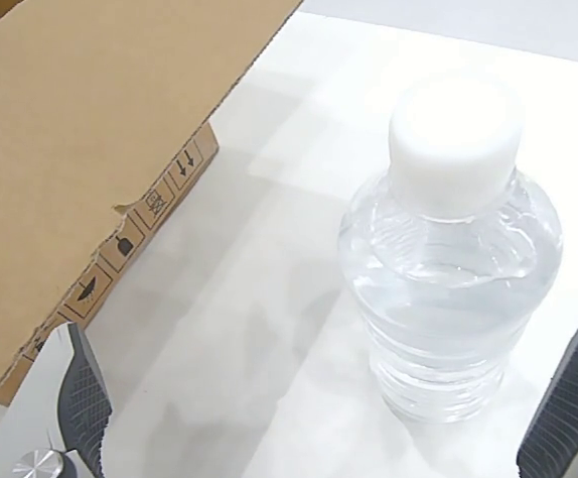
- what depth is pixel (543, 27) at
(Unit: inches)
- 52.9 inches.
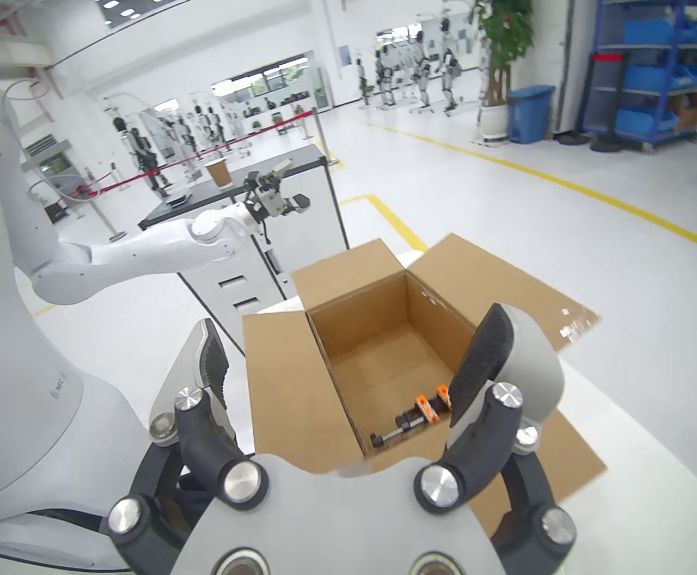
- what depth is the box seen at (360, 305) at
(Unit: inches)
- 22.0 inches.
